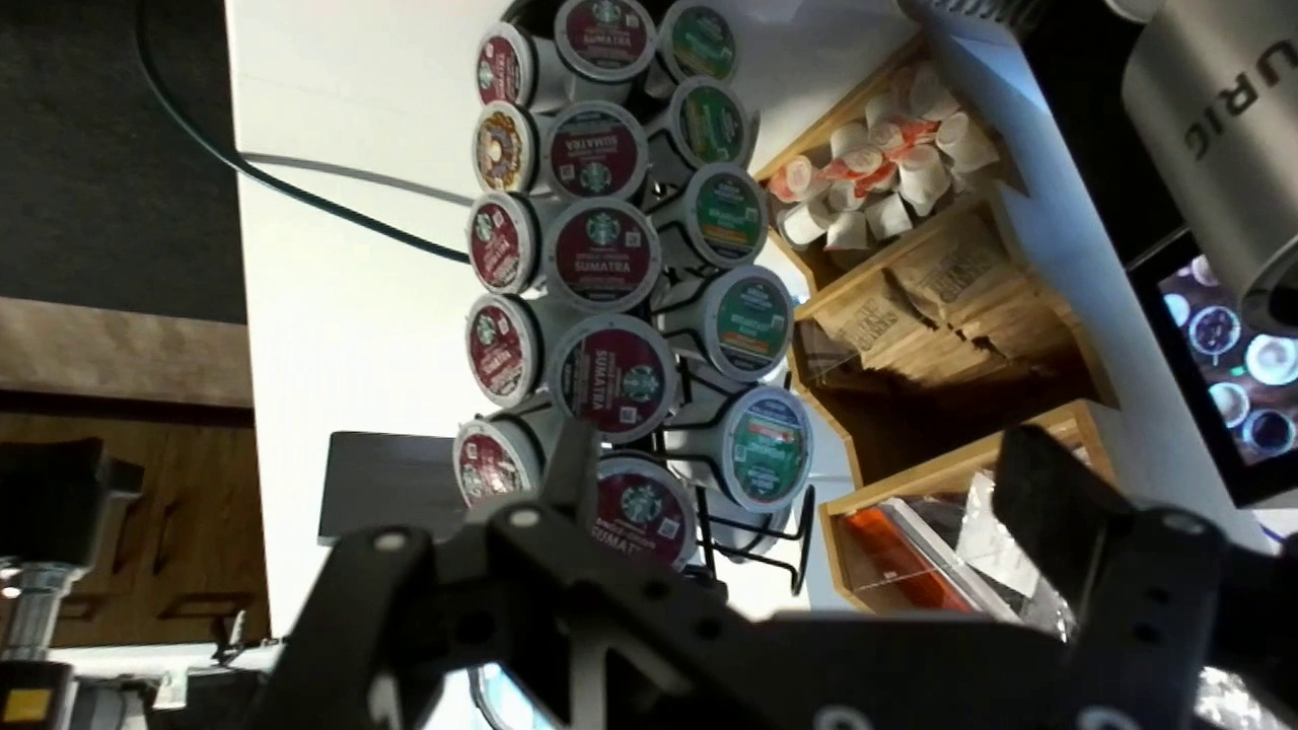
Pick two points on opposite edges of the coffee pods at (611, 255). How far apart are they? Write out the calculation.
True span ≈ 5.0 cm
Endpoints: (542, 255), (661, 255)
Span in the image = 661 − 542 = 119 px
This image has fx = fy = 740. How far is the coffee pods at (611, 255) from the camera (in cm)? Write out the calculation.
Depth = focal length × true span ÷ span in the image = 740 × 5.0 ÷ 119 = 31.1 cm
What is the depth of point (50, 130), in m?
1.491
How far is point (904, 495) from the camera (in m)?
0.411
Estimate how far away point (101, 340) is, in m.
2.177
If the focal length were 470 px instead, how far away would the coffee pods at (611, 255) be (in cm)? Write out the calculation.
Depth = focal length × true span ÷ span in the image = 470 × 5.0 ÷ 119 = 19.7 cm
